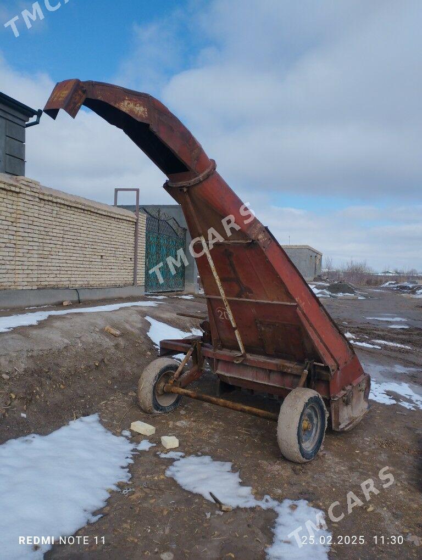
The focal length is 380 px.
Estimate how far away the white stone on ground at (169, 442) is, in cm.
393.0
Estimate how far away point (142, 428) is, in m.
4.25
